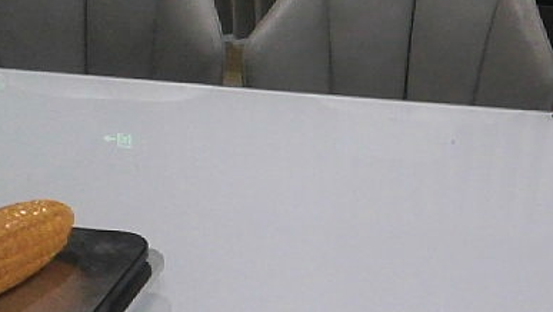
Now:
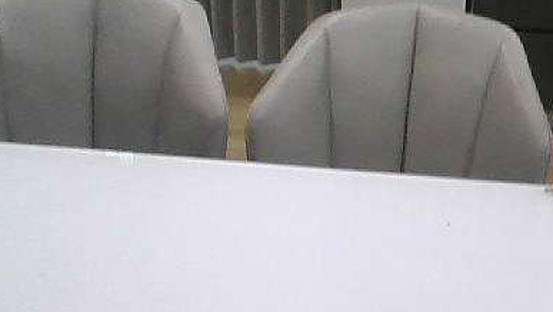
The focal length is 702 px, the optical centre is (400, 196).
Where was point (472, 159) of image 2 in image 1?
[475, 98]
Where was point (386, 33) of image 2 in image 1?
out of view
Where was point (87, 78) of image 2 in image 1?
[79, 13]
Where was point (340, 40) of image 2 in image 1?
out of view
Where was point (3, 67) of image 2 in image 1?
out of view
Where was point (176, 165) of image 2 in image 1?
[169, 87]
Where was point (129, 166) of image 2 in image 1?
[120, 87]
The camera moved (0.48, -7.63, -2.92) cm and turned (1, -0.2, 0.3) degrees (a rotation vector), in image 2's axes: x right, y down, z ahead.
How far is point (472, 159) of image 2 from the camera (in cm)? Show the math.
Same point in image 1: (475, 98)
Lens distortion: small
Without the rotation = (475, 98) rotated by (-1, 0.2, -0.3) degrees = (477, 110)
Parallax in y = 110 - 159 = -49 px
Pixels from centre = 110 - 196 = -86 px
Depth = (focal length * move down - pixels from centre * move ahead) / parallax = (702 * (-7.63) - (-86) * (-2.92)) / (-49) = (-5356.26 - 251.12) / (-49) = -5607.38 / (-49) = 114.4 cm
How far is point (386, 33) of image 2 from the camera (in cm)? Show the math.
Same point in image 1: out of view, so can't triangulate
Depth ≈ 117.9 cm
